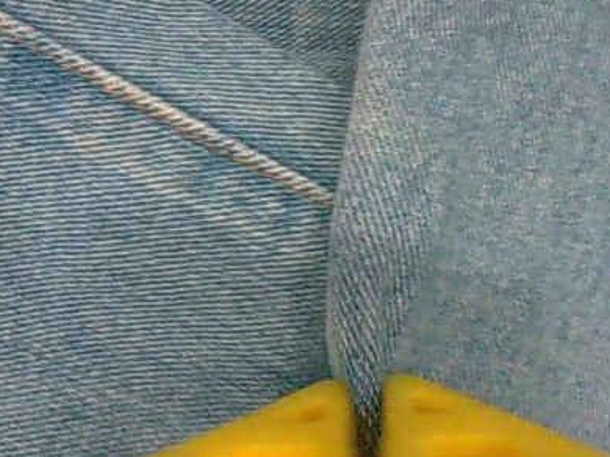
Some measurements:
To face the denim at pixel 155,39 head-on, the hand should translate 1.4 inches left and 2.0 inches up.
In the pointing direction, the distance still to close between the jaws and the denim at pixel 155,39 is 1.2 inches.
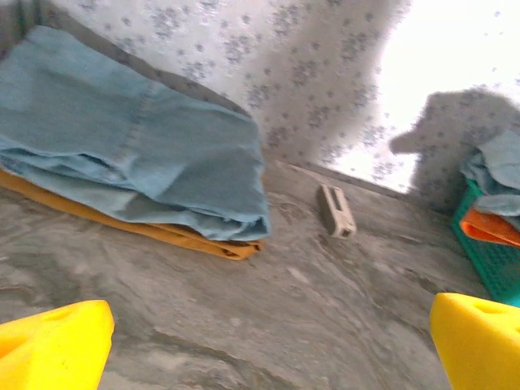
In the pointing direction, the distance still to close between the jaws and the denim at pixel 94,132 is 12.0 inches.
